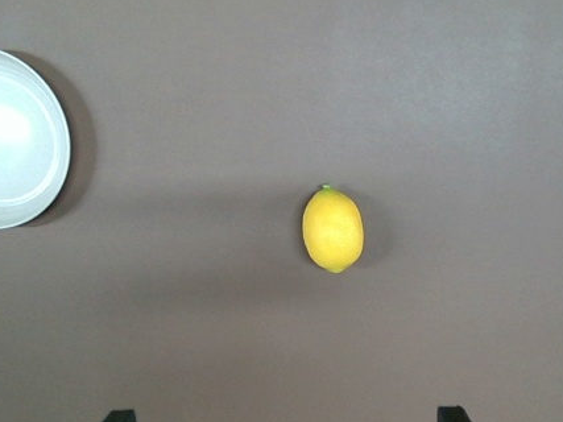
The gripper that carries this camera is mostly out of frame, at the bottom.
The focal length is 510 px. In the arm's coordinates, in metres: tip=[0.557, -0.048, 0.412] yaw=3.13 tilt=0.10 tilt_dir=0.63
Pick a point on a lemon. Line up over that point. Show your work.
Lemon: at (332, 223)
Going straight down, the gripper lands at: (335, 227)
Error right in the picture ≈ -0.003 m
Error up in the picture ≈ 0.003 m
Picture right, in the arm's axes = (cos(yaw), sin(yaw)) = (cos(3.13), sin(3.13)) = (-1.000, 0.012)
Picture up, in the arm's axes = (-sin(yaw), cos(yaw)) = (-0.012, -1.000)
Move = error right × picture right + error up × picture up = -0.003 × (-1.000, 0.012) + 0.003 × (-0.012, -1.000) = (0.003, -0.003) m
New position = tip + move = (0.557, -0.048) + (0.003, -0.003) = (0.560, -0.051) m
Length of the move = √(0.003² + (-0.003)²) = 0.004 m
Lined up to begin with (within 0.02 m)? 0.004 < 0.02, so yes
